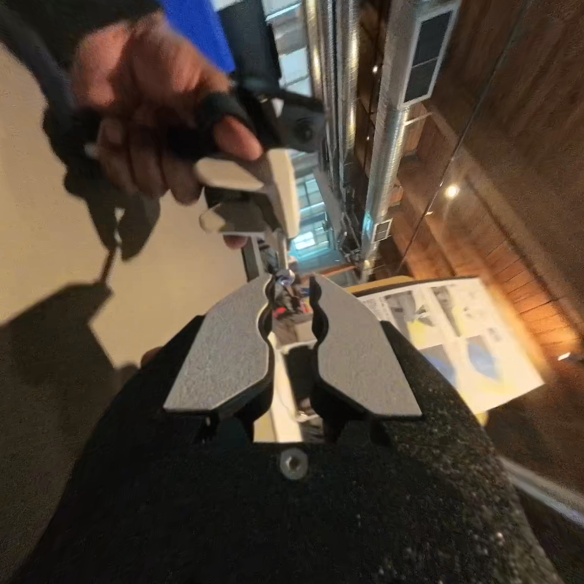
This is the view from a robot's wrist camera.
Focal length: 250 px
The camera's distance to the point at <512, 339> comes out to 0.60 m.
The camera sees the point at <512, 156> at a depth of 2.21 m.
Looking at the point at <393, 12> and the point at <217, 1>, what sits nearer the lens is the point at <393, 12>.
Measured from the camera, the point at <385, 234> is 4.70 m away.
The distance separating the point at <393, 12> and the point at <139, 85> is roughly 3.09 m.
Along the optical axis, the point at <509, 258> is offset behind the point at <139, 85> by 2.62 m.
